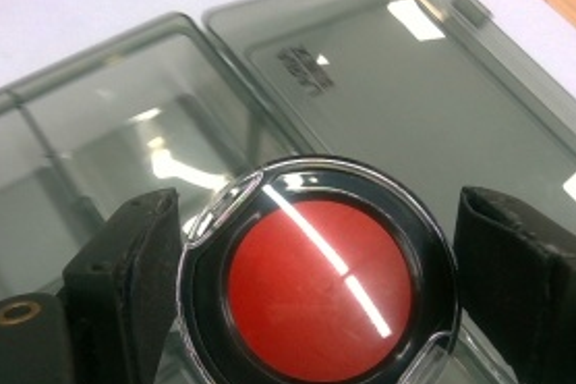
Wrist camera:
A grasp on the red disc requires a jaw opening of about 3.5 cm.
The red disc lies at roughly 8.6 cm from the camera.
